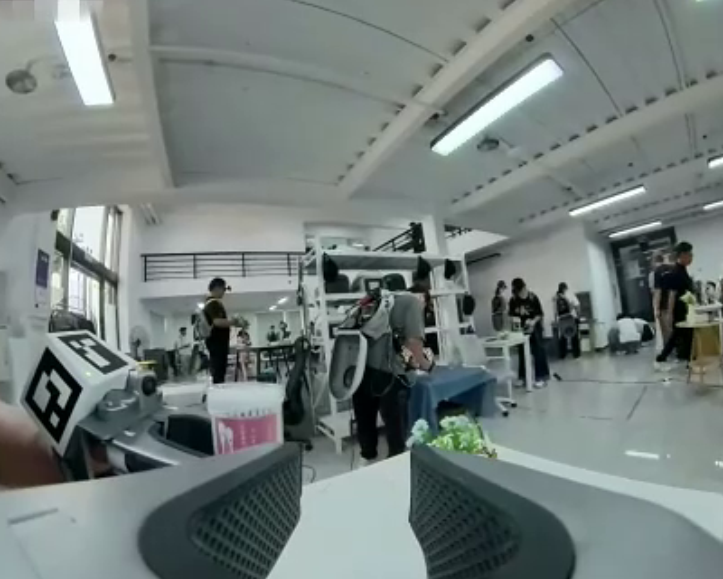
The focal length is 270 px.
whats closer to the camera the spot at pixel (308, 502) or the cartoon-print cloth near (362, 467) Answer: This photo doesn't show any cartoon-print cloth.
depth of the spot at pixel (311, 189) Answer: 3.16 m.
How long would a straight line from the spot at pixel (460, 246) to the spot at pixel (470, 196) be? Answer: 1.58 m.
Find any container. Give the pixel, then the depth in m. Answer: (243, 418), 0.18 m
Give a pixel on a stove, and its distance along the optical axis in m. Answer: This image doesn't seem to have a stove in it.
